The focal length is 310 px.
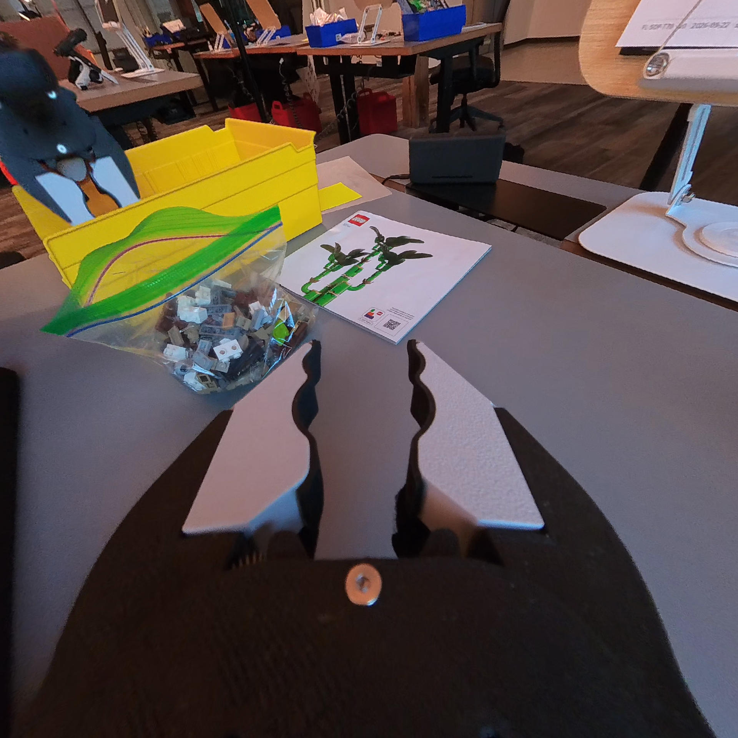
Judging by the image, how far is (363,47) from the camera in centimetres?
177.7

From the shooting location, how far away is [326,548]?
17.1 cm

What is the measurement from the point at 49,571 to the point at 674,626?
0.323 meters

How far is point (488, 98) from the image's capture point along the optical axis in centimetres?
350.7

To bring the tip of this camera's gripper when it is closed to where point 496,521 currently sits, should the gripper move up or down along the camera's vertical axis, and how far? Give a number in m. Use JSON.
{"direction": "down", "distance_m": 0.044}

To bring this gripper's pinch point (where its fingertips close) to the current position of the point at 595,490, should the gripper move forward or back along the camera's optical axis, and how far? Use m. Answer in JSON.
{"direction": "forward", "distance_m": 0.021}

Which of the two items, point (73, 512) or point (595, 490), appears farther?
point (73, 512)

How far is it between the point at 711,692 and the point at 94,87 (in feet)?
6.991

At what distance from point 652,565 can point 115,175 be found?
524 millimetres

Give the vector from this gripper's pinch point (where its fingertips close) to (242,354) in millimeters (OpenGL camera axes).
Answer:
(-89, -3, -70)

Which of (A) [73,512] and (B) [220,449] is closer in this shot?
(B) [220,449]

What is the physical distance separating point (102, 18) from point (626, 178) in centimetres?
279.4

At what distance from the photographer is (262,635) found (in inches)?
1.76

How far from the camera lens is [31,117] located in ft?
0.893

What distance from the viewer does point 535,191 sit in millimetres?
415

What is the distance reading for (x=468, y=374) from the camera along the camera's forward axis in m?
0.235

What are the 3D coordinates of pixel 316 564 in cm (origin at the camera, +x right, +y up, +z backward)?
(-0.9, -3.3, -5.3)

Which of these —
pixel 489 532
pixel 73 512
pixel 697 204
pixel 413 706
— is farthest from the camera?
pixel 697 204

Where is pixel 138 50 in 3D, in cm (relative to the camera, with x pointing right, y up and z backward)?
(-100.7, 139.3, -135.5)

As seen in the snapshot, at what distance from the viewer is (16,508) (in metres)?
0.208

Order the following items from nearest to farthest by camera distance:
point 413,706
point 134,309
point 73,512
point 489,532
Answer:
point 413,706, point 489,532, point 134,309, point 73,512

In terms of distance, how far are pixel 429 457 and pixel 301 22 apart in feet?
15.403

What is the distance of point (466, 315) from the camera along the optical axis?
278 mm

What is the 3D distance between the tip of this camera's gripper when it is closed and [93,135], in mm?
370

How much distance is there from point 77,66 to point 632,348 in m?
2.101

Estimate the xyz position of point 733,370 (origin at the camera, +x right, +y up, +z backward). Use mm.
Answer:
(248, -1, -211)
